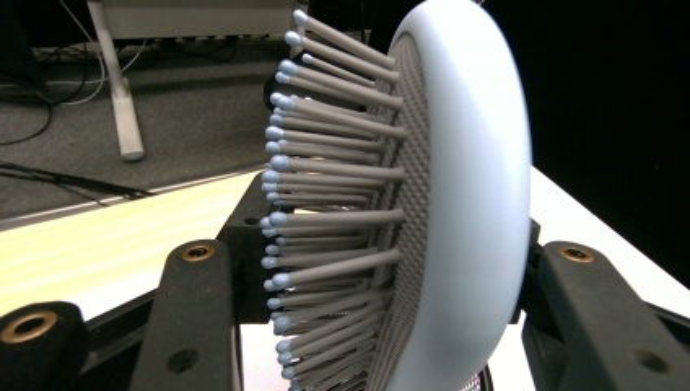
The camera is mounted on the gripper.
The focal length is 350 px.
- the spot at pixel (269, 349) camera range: 24.9 centimetres
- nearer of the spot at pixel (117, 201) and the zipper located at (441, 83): Zipper not visible
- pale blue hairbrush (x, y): (462, 202)
